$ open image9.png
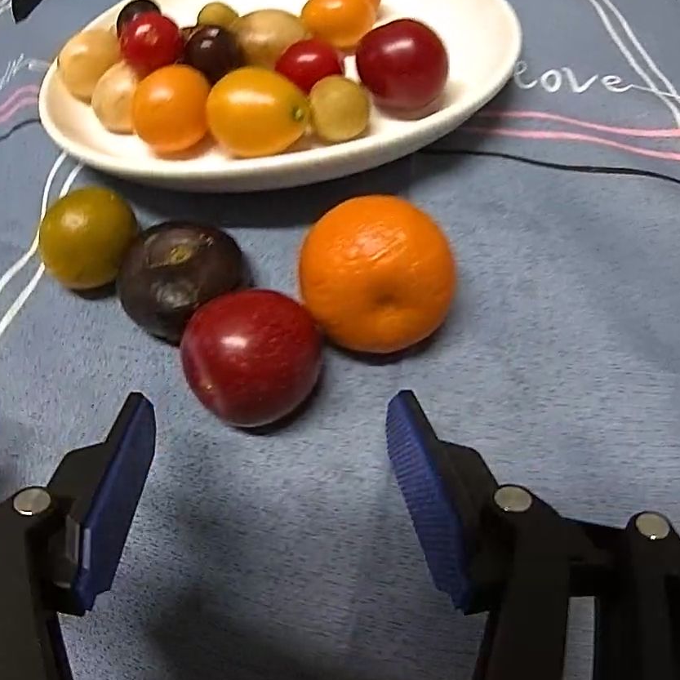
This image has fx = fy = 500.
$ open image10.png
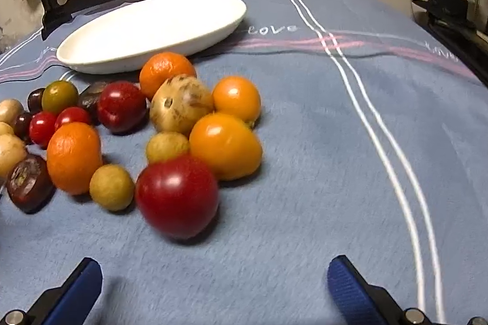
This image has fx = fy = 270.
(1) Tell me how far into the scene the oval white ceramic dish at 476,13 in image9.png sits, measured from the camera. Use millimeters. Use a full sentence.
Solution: The range from the camera to the oval white ceramic dish at 476,13 in image9.png is 231mm.
